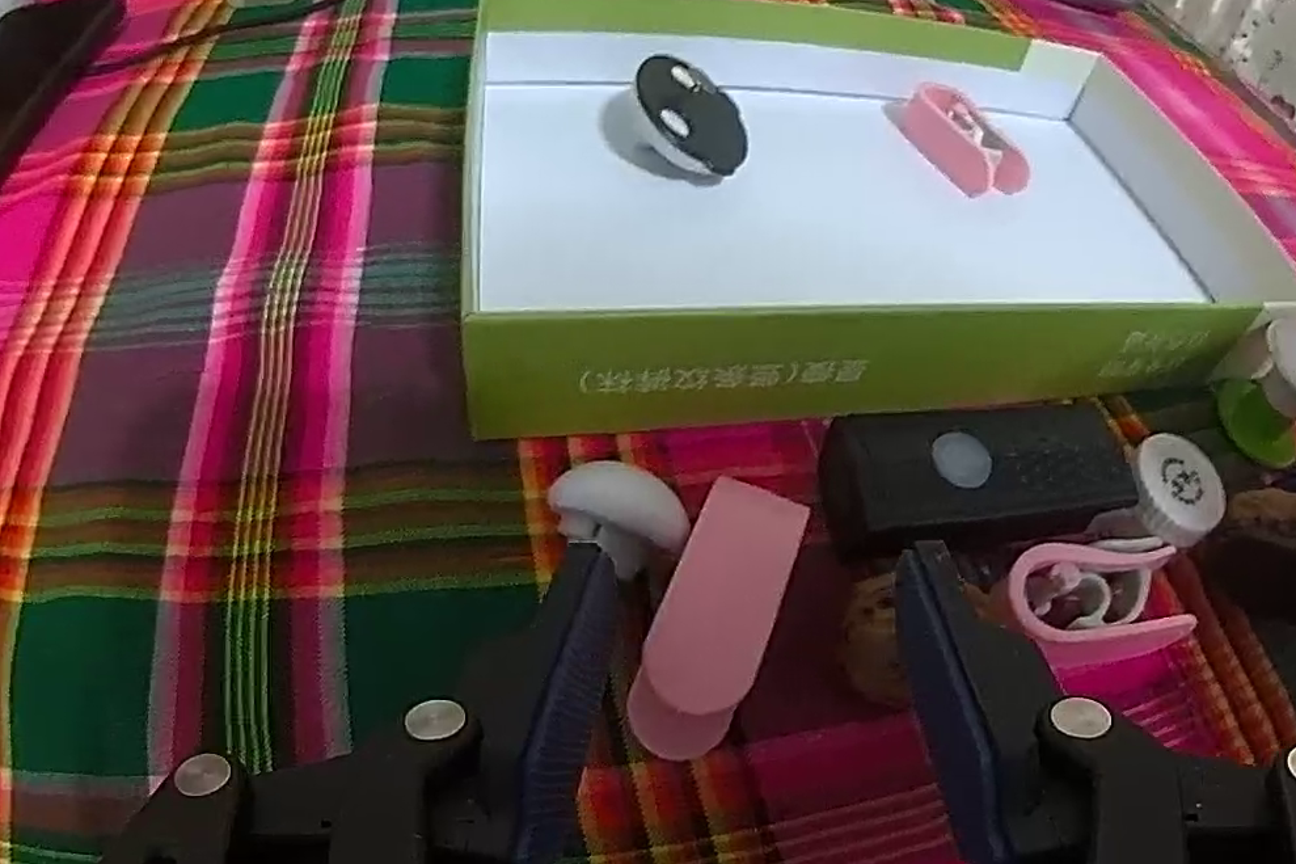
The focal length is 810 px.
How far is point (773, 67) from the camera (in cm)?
26.8
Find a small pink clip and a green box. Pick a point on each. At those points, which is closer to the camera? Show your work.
Small pink clip: pixel (940, 119), depth ≈ 25.8 cm
Green box: pixel (831, 279), depth ≈ 21.4 cm
Compare the depths: 21.4 < 25.8
Answer: green box
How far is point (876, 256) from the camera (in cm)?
22.5
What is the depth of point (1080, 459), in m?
0.160
